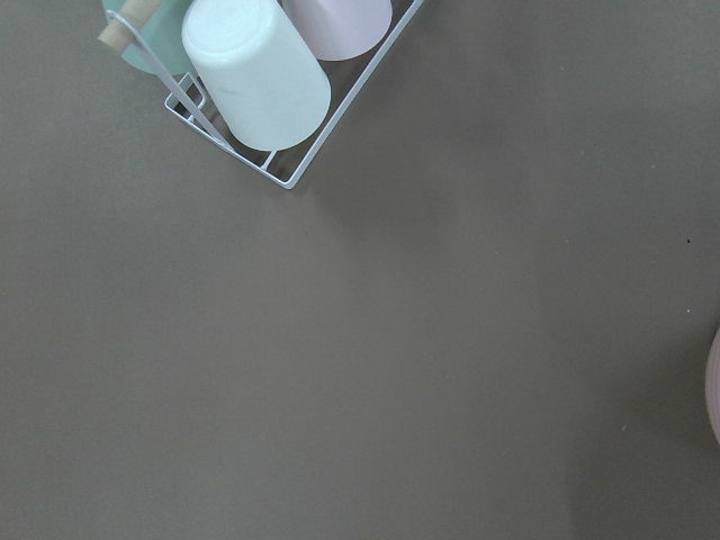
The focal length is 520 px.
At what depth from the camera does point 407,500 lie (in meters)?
0.392

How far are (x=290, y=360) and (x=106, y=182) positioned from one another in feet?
0.731

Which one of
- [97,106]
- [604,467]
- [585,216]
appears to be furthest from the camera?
[97,106]

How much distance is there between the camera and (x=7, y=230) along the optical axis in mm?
451

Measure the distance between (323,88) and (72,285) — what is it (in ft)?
0.891

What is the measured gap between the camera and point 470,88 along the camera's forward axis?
0.436 meters

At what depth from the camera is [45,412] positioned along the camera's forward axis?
42.5 cm

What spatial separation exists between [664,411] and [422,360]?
7.15 inches

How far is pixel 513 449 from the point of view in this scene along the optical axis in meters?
0.392

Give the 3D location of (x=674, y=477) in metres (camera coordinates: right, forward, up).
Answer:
(0.229, 0.380, -0.149)

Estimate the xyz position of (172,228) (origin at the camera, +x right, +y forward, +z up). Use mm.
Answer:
(-158, 439, 37)

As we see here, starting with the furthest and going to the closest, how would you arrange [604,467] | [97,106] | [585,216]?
[97,106]
[585,216]
[604,467]

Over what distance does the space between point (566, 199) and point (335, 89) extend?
0.211 m

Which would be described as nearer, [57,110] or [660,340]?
[660,340]

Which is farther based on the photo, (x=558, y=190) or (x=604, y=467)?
(x=558, y=190)

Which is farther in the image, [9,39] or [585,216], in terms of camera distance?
[9,39]

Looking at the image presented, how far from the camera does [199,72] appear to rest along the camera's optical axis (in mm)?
297

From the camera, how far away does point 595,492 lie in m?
0.383

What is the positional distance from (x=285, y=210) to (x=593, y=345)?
265 mm

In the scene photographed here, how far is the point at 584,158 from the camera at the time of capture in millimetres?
419

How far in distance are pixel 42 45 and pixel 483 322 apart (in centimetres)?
46.3

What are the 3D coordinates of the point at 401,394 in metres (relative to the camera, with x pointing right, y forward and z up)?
(0.031, 0.404, -0.094)

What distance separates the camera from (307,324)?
1.371 ft
